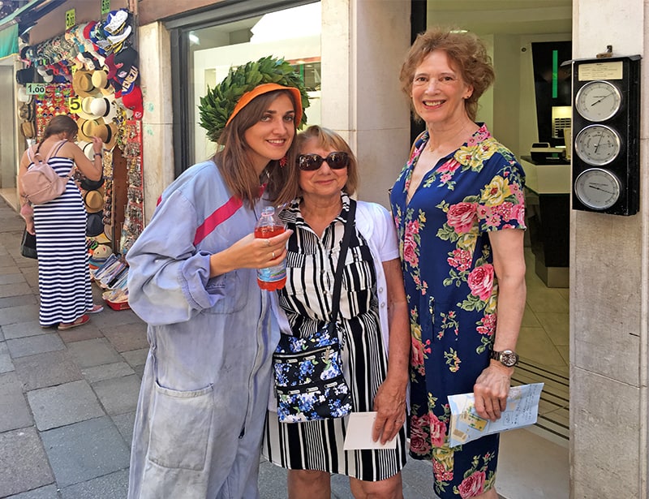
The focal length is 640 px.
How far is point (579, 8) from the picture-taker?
2584mm

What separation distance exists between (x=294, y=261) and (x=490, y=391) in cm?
80

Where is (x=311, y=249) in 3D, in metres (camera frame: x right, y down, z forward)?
(-0.05, 0.00, 2.30)

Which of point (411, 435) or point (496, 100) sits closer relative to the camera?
point (411, 435)

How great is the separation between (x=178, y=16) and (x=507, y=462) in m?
5.14

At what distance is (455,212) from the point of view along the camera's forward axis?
83.8 inches

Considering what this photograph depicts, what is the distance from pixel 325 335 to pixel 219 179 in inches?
25.8

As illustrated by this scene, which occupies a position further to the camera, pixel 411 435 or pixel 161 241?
pixel 411 435

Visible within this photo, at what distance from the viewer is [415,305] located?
7.63 feet

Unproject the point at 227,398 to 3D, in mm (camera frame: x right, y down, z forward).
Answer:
(-325, 501, 2150)

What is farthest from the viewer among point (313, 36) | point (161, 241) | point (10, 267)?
point (10, 267)

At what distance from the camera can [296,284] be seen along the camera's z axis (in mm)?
2250

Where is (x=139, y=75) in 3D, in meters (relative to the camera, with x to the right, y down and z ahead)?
(-2.07, -1.95, 7.18)

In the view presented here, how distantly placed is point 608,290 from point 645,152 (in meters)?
0.56

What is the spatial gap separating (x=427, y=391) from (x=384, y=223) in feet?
2.09

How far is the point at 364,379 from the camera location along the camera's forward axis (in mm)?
2340

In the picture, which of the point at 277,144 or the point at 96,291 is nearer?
the point at 277,144

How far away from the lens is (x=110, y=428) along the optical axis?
3984 millimetres

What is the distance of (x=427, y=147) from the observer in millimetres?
2434

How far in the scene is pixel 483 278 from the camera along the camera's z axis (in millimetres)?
2162

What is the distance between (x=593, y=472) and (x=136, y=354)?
12.3 ft

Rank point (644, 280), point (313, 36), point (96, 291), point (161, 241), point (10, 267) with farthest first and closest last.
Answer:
1. point (10, 267)
2. point (96, 291)
3. point (313, 36)
4. point (644, 280)
5. point (161, 241)

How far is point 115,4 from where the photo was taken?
25.2 feet
